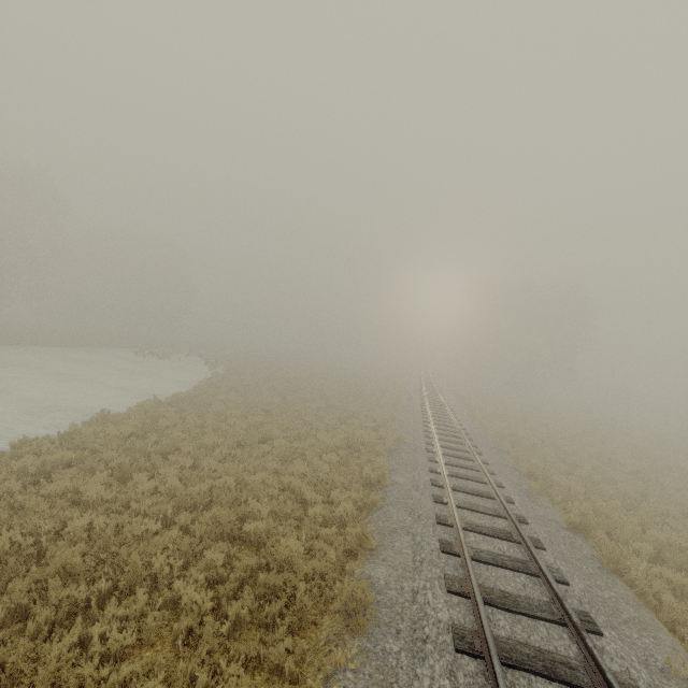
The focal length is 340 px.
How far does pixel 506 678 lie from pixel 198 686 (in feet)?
13.3

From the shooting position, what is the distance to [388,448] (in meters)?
15.2

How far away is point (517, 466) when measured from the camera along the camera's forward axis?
1495 centimetres

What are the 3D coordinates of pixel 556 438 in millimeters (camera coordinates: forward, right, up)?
(23703, 14629, -6481)

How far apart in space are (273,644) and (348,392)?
916 inches

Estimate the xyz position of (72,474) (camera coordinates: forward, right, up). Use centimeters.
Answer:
(898, -709, -341)

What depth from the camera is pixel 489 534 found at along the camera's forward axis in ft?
27.2

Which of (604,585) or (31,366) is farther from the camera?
(31,366)

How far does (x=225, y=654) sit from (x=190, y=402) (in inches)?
599

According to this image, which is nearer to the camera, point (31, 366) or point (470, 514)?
point (470, 514)

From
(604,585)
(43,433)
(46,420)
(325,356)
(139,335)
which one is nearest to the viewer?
(604,585)

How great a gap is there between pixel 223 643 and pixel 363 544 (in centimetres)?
326

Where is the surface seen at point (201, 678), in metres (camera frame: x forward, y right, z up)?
(4.40, -1.82, -4.28)

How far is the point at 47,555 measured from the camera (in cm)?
618

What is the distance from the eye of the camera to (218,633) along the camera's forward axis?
513cm

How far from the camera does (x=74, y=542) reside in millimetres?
6633

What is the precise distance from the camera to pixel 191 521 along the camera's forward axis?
8.13 meters

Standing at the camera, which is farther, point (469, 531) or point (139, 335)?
point (139, 335)

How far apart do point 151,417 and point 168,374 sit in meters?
15.7

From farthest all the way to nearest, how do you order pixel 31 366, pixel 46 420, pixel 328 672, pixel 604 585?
pixel 31 366 > pixel 46 420 > pixel 604 585 > pixel 328 672
